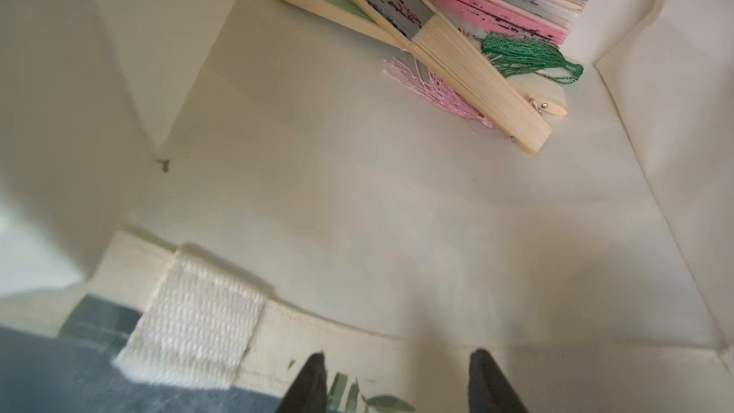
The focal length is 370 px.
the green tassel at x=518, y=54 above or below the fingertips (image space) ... above
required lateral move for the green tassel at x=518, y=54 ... right
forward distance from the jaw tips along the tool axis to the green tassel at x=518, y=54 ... 21.0 centimeters
